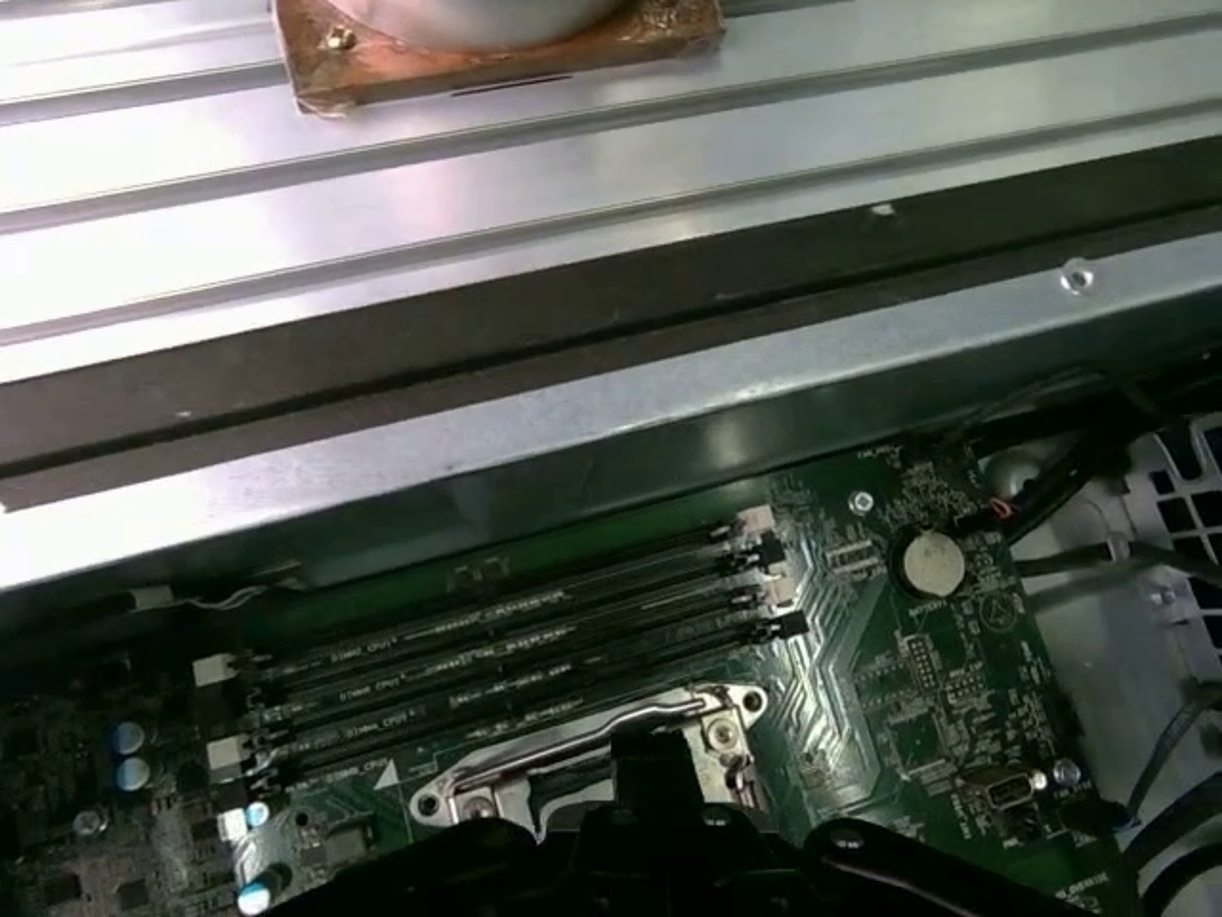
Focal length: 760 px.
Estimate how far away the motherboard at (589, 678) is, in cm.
21.8
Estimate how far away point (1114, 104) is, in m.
0.30
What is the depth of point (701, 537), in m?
0.22
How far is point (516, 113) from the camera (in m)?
0.27
